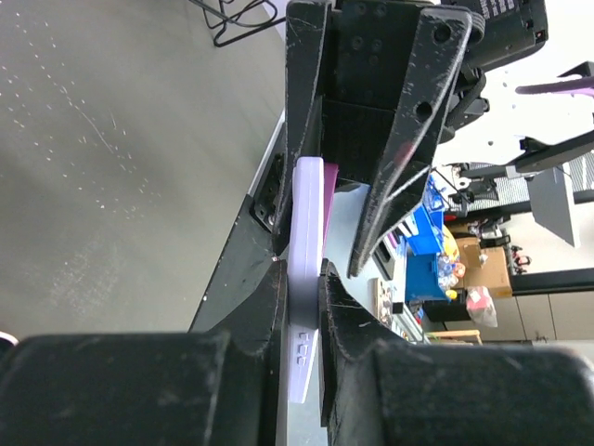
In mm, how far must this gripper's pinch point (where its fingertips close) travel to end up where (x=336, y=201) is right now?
552

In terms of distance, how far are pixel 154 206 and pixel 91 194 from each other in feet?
0.198

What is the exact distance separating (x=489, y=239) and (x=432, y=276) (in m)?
2.404

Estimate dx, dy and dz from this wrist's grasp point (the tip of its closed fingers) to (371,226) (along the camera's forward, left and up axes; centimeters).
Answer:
(1.5, -3.1, 1.8)

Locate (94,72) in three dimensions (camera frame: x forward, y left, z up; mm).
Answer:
(315, 182, 132)

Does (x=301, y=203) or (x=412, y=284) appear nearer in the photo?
(x=301, y=203)

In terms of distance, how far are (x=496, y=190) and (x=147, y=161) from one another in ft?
14.682

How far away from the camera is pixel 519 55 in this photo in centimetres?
22.8

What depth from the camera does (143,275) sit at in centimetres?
32.3

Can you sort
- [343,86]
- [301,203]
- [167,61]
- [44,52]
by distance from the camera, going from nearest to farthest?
[301,203] → [343,86] → [44,52] → [167,61]

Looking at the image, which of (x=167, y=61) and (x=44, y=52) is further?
(x=167, y=61)

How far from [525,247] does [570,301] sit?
1193mm

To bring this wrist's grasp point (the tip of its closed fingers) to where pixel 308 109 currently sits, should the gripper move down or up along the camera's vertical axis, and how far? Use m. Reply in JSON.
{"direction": "up", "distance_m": 0.075}

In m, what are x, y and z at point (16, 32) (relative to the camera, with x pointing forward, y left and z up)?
(0.268, 0.212, 0.142)

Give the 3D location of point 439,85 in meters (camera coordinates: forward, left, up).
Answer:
(0.158, -0.061, 0.061)

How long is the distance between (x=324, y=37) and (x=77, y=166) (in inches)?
9.03

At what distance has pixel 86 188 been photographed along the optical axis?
29.2 cm

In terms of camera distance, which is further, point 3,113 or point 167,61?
point 167,61

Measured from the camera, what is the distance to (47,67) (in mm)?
283

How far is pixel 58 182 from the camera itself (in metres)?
0.274

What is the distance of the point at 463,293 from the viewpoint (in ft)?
12.227

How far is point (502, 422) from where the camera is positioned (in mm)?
29

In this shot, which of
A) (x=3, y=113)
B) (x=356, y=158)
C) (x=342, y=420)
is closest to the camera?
(x=342, y=420)

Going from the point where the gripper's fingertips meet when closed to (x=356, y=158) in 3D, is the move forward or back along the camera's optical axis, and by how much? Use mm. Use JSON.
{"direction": "forward", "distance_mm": 63}

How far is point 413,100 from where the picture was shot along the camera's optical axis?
163 millimetres

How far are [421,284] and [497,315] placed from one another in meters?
1.879

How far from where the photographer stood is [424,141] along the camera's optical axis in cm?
18.3
